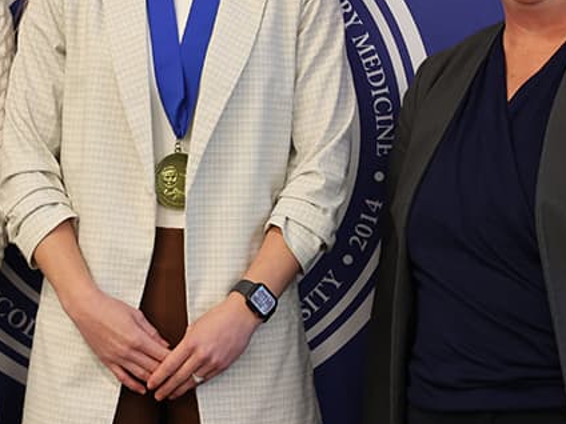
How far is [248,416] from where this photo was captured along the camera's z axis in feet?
7.13

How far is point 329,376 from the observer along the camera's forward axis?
2.72m

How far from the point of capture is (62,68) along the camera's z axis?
7.32 ft

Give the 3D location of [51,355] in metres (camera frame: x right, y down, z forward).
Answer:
(-0.43, 0.27, 2.19)

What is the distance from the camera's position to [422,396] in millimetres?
2112

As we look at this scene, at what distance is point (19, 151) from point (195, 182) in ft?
1.14

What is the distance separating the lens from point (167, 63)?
2.16m

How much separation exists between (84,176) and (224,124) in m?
0.28

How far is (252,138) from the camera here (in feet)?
7.11

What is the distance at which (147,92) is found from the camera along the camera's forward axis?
2144 mm

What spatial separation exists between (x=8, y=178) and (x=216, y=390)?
55cm

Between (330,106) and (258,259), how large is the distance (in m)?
0.32

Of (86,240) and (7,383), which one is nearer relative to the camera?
(86,240)

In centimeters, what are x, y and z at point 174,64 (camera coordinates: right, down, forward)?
(-20, -27, 216)

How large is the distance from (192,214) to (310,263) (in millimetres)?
234

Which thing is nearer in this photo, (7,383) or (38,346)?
(38,346)

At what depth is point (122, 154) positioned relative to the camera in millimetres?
2170

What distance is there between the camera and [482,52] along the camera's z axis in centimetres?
221

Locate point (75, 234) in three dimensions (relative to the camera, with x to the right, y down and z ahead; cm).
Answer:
(-39, 4, 220)

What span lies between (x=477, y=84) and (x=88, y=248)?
77cm

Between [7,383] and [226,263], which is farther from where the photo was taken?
[7,383]
